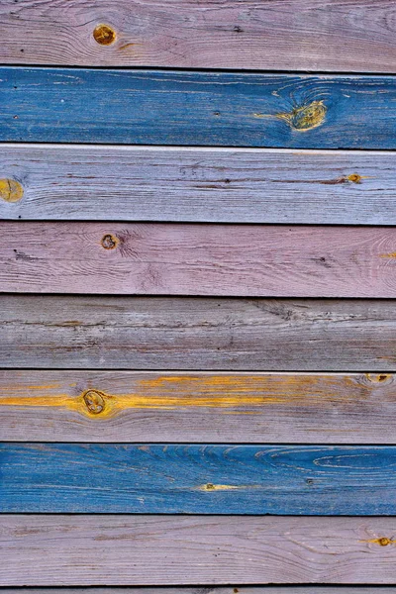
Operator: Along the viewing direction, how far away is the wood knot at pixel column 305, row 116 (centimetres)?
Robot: Maybe 99.3 centimetres.
